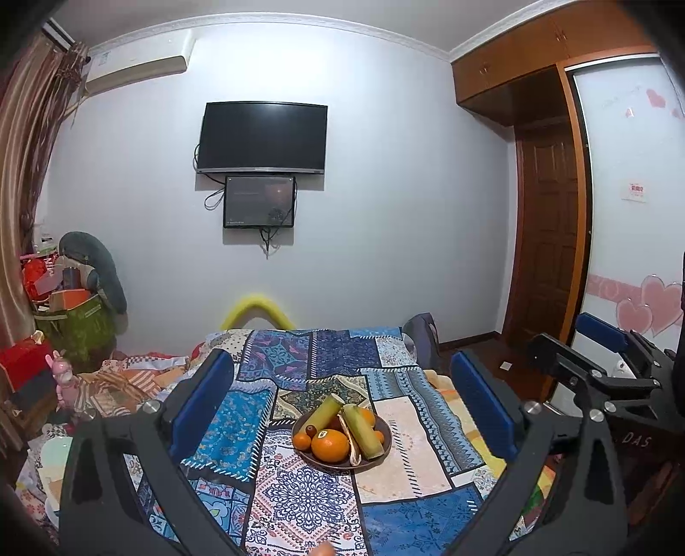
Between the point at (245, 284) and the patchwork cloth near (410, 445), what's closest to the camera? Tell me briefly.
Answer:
It's the patchwork cloth near (410, 445).
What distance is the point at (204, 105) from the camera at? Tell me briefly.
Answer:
Around 1.16 m.
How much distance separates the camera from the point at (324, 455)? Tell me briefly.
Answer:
0.37 m.
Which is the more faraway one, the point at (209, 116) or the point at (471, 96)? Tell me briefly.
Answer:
The point at (471, 96), by depth.
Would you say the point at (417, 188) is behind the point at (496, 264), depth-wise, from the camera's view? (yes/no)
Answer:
no
